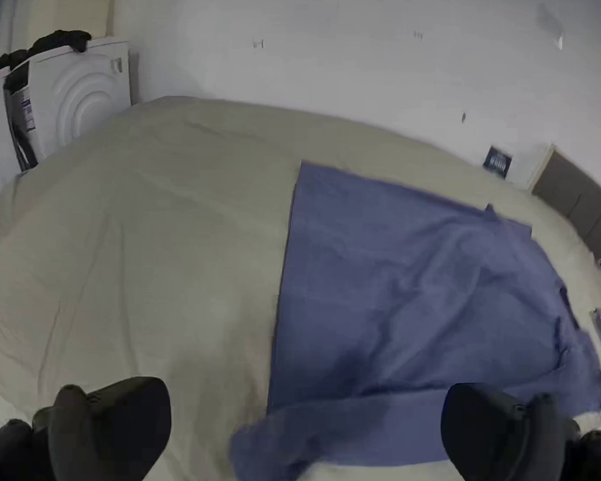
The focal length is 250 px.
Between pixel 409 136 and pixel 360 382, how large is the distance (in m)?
1.143

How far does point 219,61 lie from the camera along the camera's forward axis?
896mm

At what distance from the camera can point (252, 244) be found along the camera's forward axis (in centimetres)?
28.7

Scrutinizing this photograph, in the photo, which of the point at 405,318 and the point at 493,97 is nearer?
the point at 405,318

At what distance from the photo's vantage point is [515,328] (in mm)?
248

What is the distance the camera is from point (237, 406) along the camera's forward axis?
15.7 cm

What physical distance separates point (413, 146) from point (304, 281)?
2.707 ft

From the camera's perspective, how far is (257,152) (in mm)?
484

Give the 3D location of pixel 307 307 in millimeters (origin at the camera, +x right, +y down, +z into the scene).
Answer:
(7, 66, 237)

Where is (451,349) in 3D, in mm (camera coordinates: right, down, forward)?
(166, 115, 217)

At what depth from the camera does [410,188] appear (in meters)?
0.461

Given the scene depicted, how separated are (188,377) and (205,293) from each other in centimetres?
8.5

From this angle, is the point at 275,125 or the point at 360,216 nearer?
the point at 360,216

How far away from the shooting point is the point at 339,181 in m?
0.433

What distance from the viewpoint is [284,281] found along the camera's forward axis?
0.833 ft

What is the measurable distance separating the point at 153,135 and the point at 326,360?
0.638 meters

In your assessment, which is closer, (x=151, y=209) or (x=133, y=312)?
(x=133, y=312)

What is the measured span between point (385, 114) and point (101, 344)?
119.8 cm

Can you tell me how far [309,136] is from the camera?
0.630 m

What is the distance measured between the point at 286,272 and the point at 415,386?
6.93 inches

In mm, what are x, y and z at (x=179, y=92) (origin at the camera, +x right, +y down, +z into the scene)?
(-585, -736, 981)

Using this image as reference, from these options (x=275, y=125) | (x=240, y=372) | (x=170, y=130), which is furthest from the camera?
(x=275, y=125)

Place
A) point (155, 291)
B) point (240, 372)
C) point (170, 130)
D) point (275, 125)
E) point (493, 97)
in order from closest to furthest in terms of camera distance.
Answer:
point (240, 372) < point (155, 291) < point (170, 130) < point (275, 125) < point (493, 97)
